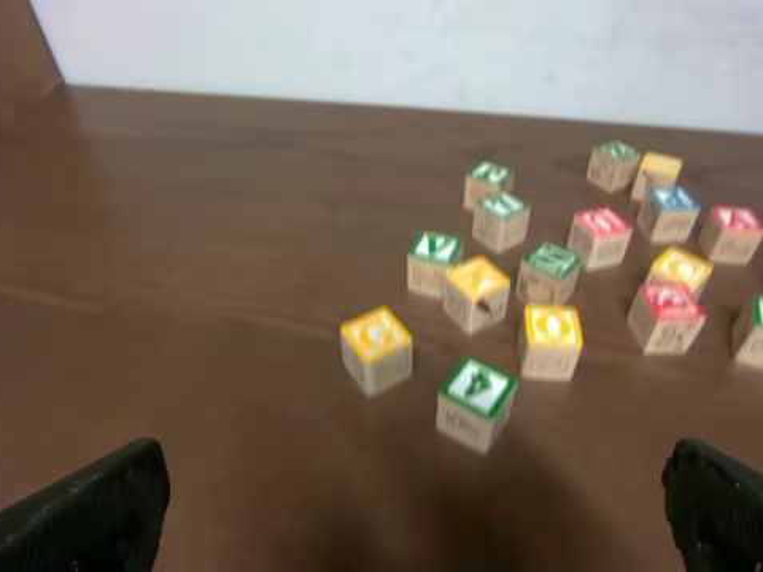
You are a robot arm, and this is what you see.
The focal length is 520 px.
### How far away from the viewer does the red-edged block at x=668, y=315 sit?
29 centimetres.

### The wooden block at x=374, y=334 and the red-edged block at x=668, y=315: distance?
17 centimetres.

### Could a parallel gripper set to 2 centimetres close around the red-edged block at x=668, y=315?
No.

### Give me the depth of the wooden block at x=374, y=334.
28 centimetres.

